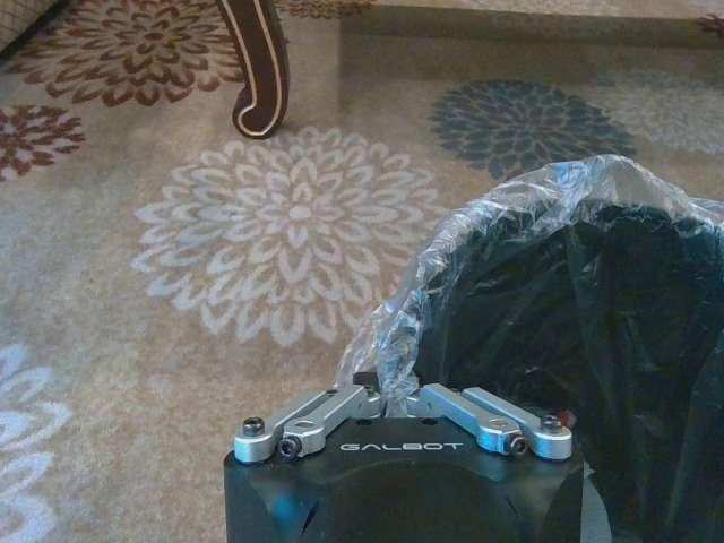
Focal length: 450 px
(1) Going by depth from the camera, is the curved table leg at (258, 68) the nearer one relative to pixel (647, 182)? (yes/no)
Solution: no
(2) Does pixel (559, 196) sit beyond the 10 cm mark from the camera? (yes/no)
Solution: yes
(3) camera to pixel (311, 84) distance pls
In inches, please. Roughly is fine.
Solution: That's 36 in.
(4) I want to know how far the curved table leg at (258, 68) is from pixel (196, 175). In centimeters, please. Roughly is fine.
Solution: They're about 19 cm apart.
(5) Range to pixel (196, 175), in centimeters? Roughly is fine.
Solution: 70 cm or so.
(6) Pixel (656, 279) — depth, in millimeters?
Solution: I'd estimate 212 mm.
